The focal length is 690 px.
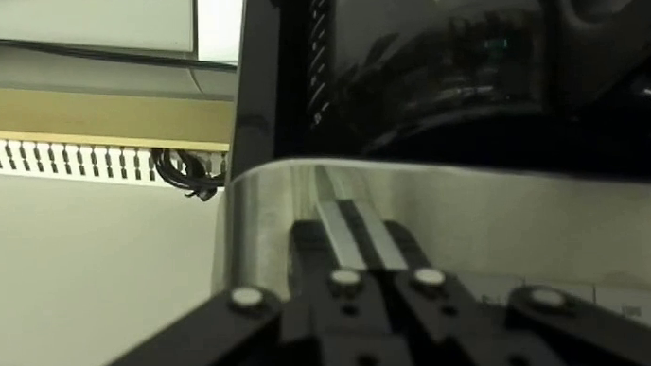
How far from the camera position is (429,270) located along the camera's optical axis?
0.451 feet

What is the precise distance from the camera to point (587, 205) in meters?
0.20

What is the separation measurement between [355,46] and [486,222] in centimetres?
11.1

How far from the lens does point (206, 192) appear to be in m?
0.60

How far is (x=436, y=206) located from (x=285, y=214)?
41 mm

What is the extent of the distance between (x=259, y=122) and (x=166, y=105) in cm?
37.9

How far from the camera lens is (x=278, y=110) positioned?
278mm

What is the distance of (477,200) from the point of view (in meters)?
0.20

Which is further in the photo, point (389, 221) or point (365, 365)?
point (389, 221)

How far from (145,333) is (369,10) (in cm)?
38.3

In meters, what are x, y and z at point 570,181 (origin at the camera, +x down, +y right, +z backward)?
(-0.001, 0.066, -0.203)

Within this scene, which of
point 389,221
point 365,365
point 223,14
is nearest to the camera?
point 365,365

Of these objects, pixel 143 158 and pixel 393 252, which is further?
pixel 143 158

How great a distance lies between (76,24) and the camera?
651mm

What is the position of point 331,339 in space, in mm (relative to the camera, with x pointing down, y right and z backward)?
(24, 1, -107)

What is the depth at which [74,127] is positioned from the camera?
59.0 cm

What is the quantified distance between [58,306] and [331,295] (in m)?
0.51

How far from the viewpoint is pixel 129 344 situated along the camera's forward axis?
1.844 ft

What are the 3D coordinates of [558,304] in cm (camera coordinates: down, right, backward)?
(2.1, 3.9, -12.7)

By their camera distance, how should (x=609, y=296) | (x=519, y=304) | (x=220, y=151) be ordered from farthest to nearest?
(x=220, y=151) → (x=609, y=296) → (x=519, y=304)

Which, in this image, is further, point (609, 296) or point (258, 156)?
point (258, 156)

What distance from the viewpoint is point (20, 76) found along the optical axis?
0.66 metres

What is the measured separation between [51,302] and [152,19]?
0.28 metres
